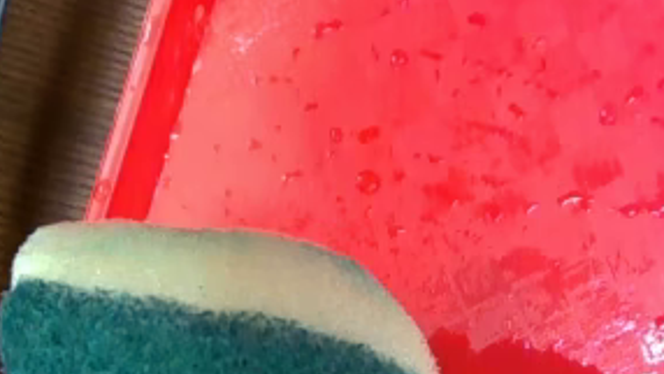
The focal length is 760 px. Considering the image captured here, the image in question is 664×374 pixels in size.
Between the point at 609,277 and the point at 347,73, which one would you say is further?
the point at 609,277

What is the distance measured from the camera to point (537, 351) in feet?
0.664

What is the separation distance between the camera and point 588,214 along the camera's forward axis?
202mm

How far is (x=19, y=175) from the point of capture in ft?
0.548

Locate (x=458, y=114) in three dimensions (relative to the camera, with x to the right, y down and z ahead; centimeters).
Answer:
(2.9, -1.7, 19.1)

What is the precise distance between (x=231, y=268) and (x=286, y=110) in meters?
0.100

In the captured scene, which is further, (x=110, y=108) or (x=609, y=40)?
(x=609, y=40)

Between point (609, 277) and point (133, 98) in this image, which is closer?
point (133, 98)

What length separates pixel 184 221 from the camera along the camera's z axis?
0.176 meters

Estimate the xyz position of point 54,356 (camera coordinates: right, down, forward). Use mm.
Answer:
(-30, 18, 78)

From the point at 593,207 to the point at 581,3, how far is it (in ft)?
0.161

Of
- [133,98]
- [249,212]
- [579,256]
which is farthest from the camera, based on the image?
[579,256]

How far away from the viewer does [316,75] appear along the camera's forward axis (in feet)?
0.595

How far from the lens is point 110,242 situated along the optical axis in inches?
3.26

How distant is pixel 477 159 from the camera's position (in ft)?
0.634

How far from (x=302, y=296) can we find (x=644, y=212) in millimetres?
144

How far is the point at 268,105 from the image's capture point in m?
0.179

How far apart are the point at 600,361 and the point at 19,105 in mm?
159

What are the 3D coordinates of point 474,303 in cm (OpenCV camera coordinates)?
(3.5, 2.9, 19.7)

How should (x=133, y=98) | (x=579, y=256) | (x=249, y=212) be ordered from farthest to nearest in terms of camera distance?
(x=579, y=256)
(x=249, y=212)
(x=133, y=98)

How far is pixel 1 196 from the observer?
6.55 inches

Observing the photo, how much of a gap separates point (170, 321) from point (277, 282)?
14mm

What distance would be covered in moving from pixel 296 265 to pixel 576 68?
13.0 centimetres
